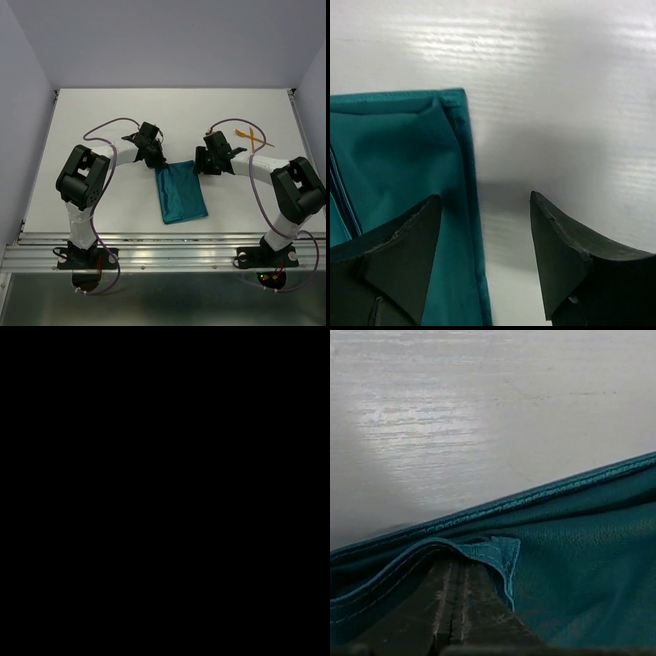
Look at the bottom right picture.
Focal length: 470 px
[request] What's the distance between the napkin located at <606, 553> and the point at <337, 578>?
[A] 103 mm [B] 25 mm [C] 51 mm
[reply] A
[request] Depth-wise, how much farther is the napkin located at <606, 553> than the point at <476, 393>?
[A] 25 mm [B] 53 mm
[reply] B
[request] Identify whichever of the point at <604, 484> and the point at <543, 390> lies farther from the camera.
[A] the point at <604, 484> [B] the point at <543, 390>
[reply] A
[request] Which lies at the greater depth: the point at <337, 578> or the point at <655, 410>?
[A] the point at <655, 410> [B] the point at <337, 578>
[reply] A
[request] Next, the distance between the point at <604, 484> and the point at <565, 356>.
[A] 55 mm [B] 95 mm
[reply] A
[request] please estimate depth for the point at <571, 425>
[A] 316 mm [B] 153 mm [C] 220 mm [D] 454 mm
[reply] B
